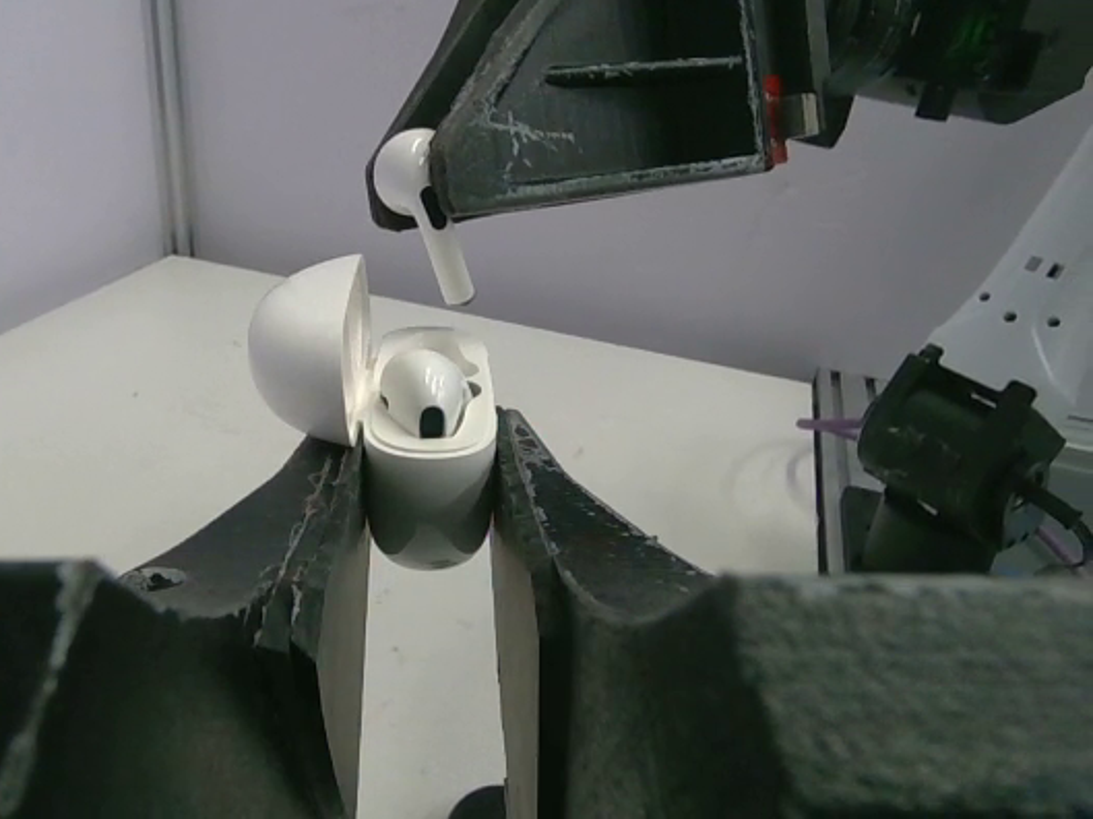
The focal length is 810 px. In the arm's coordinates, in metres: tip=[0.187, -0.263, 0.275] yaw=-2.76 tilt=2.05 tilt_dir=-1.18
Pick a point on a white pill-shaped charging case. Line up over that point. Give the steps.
White pill-shaped charging case: pixel (315, 362)
Going straight down, the gripper lands: below the image
Error right in the image ≈ -0.017 m
Error up in the image ≈ -0.024 m (measured in the arm's xy plane; from this camera angle, the point appears above the landing spot)
Image right, in the arm's axes = (cos(yaw), sin(yaw)) = (cos(-2.76), sin(-2.76)) = (-0.928, -0.372)
Image up, in the arm's axes = (-sin(yaw), cos(yaw)) = (0.372, -0.928)
Move = error right × image right + error up × image up = -0.017 × (-0.928, -0.372) + (-0.024) × (0.372, -0.928) = (0.007, 0.029) m
New position = tip + move = (0.187, -0.263) + (0.007, 0.029) = (0.194, -0.234) m
Distance to move = √(0.007² + 0.029²) = 0.030 m
Lined up already (within 0.02 m)? 0.030 ≥ 0.02, so no
